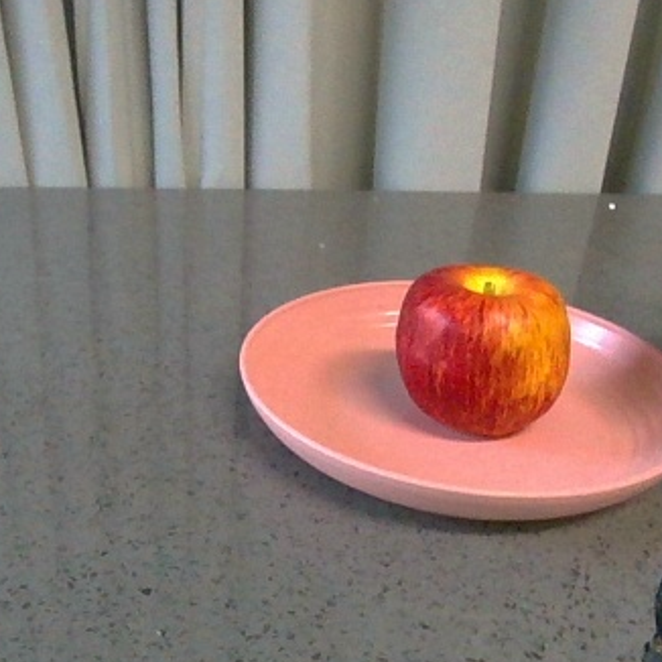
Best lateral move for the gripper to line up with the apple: right.
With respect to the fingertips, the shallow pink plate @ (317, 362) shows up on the right side of the frame.
